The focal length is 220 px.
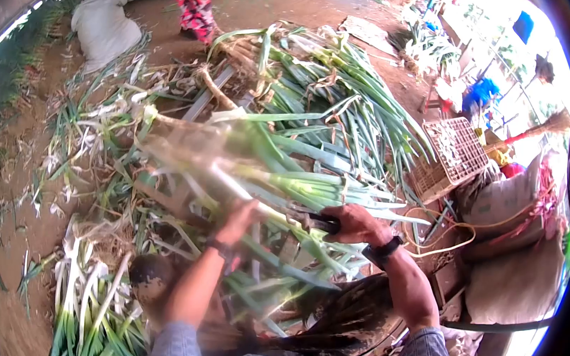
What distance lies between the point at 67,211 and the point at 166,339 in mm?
1131

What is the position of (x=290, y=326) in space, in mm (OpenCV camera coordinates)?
(43, 596, 724)

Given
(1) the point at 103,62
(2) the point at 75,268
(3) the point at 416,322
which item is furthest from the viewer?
(1) the point at 103,62

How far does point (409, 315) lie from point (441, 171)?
0.786 metres

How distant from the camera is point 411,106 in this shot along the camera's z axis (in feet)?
4.144

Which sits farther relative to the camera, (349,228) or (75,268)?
(75,268)

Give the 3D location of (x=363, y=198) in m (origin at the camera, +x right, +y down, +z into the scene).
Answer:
(0.240, 0.064, 0.633)

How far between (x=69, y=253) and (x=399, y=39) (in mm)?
3077

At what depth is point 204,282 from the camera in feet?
1.219

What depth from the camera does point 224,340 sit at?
0.387 m

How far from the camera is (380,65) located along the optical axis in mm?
1473

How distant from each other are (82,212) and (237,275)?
3.001 ft

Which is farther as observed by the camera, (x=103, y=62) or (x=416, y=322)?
(x=103, y=62)

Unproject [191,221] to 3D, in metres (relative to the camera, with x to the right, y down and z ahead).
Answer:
(-0.272, 0.131, 0.588)

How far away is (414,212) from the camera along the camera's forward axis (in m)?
0.974

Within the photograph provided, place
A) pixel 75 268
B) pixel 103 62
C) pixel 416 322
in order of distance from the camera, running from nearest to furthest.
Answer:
pixel 416 322, pixel 75 268, pixel 103 62

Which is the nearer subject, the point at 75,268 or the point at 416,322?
the point at 416,322

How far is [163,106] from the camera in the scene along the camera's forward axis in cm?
103.0

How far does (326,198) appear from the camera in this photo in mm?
598

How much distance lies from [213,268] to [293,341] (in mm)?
265

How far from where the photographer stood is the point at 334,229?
448 millimetres

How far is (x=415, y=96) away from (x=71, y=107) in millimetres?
2500

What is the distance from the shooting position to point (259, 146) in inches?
24.98
